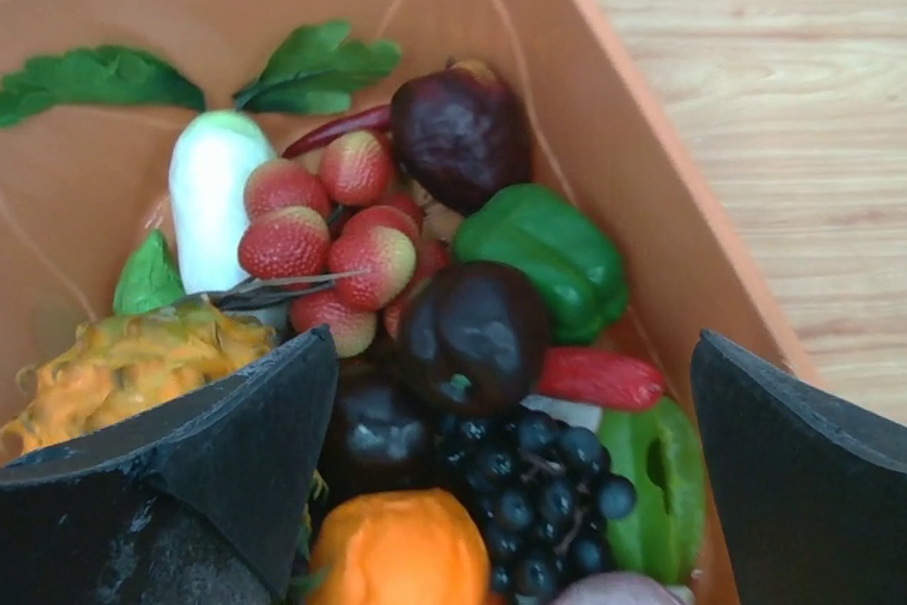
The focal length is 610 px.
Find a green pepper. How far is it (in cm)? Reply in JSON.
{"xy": [528, 231], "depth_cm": 28.8}
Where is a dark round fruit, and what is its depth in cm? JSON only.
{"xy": [615, 491], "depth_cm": 25.0}
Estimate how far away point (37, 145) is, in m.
0.28
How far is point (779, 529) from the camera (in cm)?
9.9
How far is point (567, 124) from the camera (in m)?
0.30
